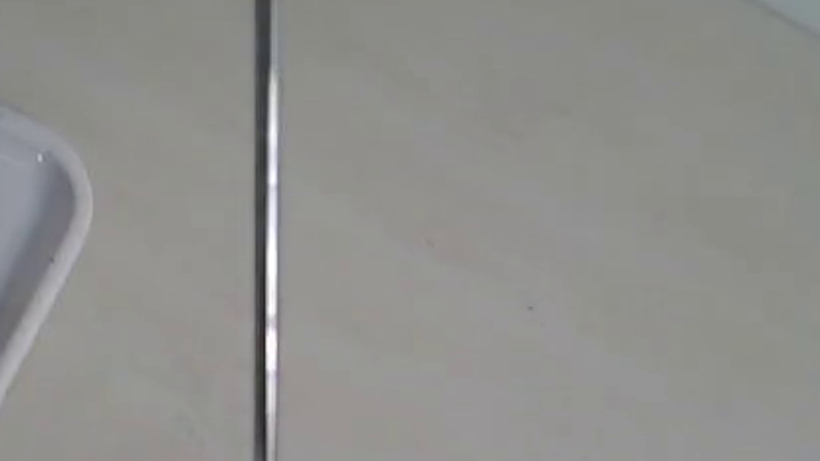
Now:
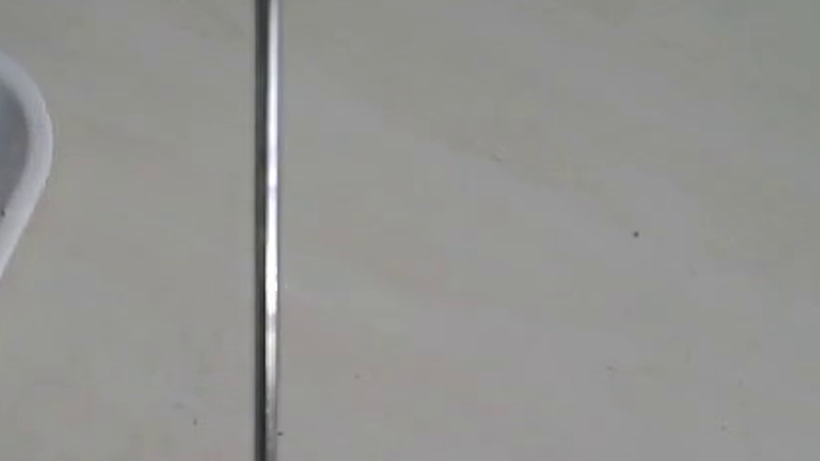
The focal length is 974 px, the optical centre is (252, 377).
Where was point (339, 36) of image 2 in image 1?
[320, 138]
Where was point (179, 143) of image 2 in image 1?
[191, 213]
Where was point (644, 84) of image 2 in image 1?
[550, 193]
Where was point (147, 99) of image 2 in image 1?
[168, 177]
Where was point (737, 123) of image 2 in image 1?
[617, 228]
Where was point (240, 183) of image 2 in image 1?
[237, 248]
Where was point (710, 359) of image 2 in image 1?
[584, 407]
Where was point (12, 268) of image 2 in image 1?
[57, 303]
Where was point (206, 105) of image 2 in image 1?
[214, 185]
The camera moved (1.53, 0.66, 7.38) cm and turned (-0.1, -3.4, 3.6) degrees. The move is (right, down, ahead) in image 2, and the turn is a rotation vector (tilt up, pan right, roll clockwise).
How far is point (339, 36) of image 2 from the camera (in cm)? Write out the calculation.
In image 1: (320, 138)
Lens distortion: small
Corrected for the turn = (320, 138) rotated by (0.1, 3.4, -3.6) degrees = (363, 129)
Disparity in y = 129 − 36 = 93 px
Pixels from centre = 129 − 377 = -248 px
Depth = (focal length × move down − pixels from centre × move ahead) / disparity = (974 × 0.66 − (-248) × 7.38) / 93 = (642.84 − (-1830.24)) / 93 = 2473.08 / 93 = 26.6 cm
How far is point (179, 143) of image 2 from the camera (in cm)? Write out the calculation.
In image 1: (191, 213)
Lens distortion: small
Corrected for the turn = (191, 213) rotated by (0.1, 3.4, -3.6) degrees = (239, 214)
Disparity in y = 214 − 143 = 71 px
Pixels from centre = 214 − 377 = -163 px
Depth = (focal length × move down − pixels from centre × move ahead) / disparity = (974 × 0.66 − (-163) × 7.38) / 71 = (642.84 − (-1202.94)) / 71 = 1845.78 / 71 = 26.0 cm
